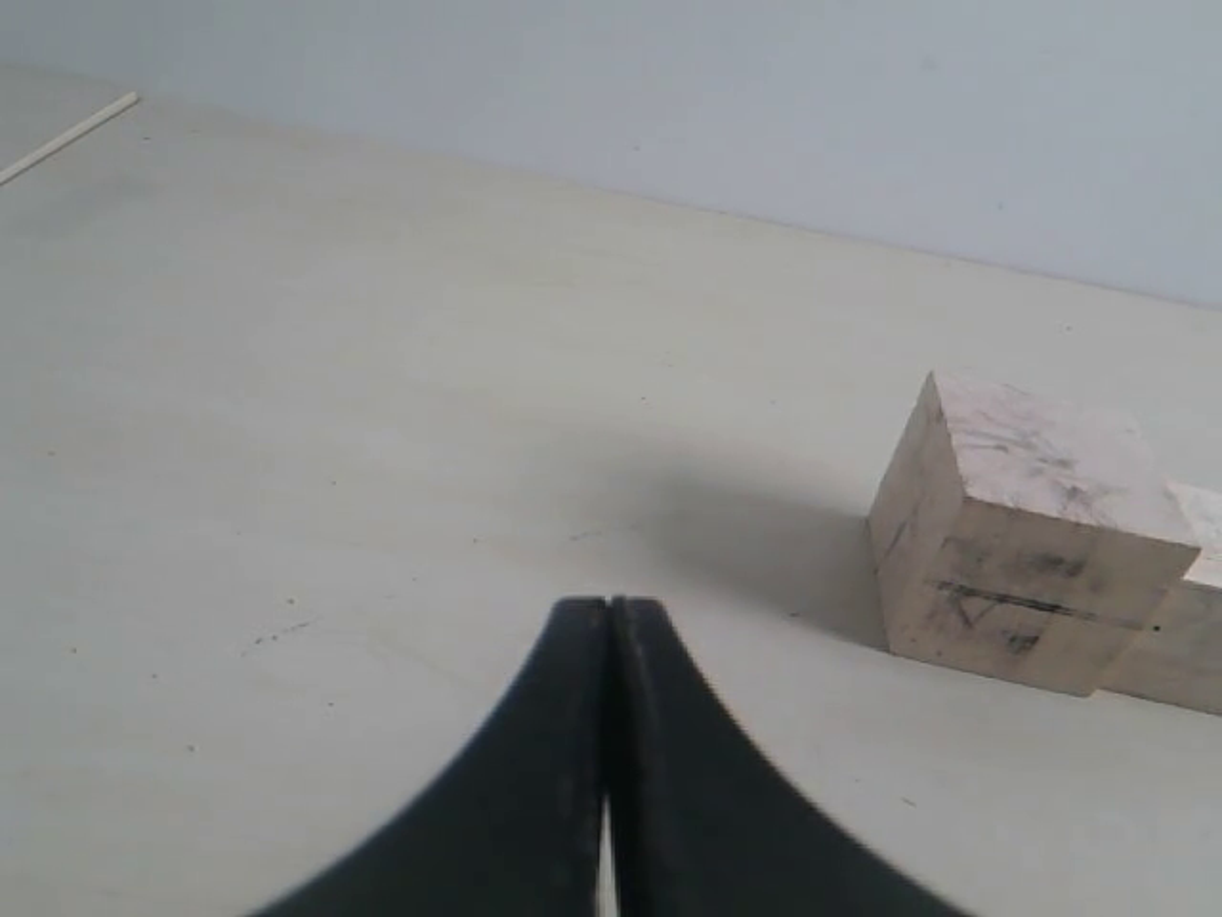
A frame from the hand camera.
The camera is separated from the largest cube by 30.4 cm.
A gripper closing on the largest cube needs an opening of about 10.8 cm.
